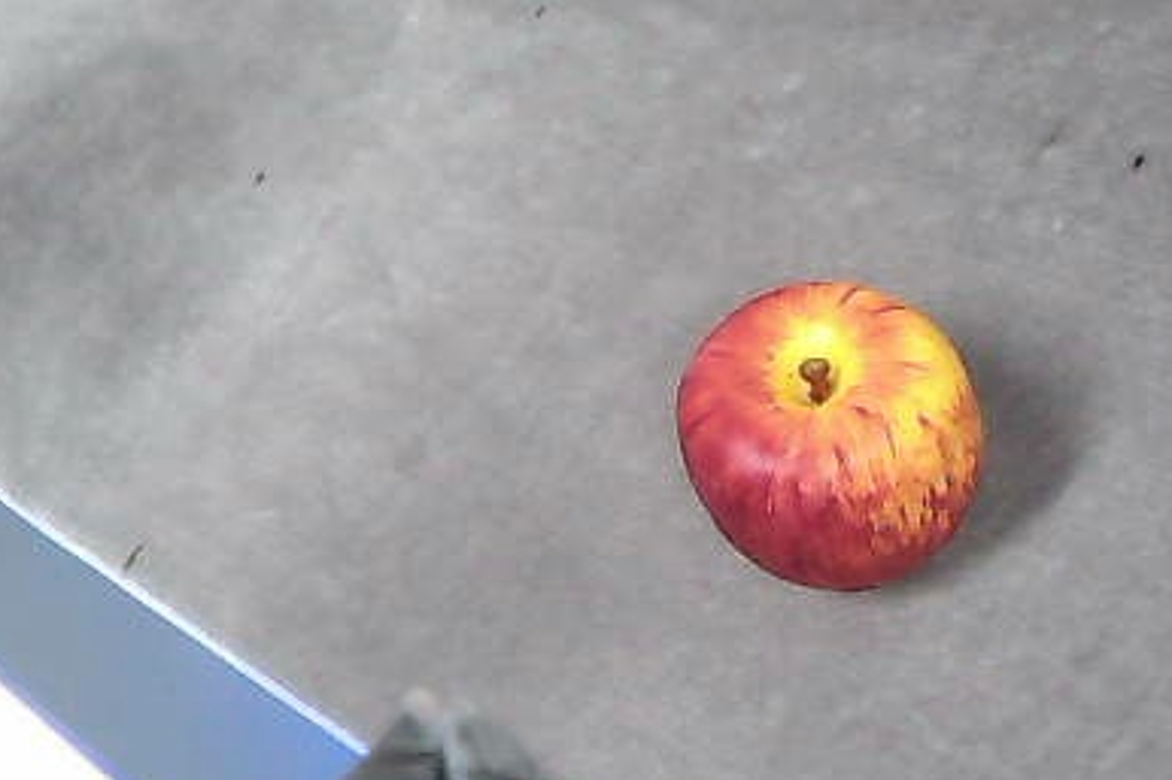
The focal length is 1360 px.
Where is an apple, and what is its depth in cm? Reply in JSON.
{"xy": [827, 408], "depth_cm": 31.4}
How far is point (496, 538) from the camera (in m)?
0.410
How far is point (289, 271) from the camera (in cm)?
49.6
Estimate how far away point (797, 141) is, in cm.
43.2
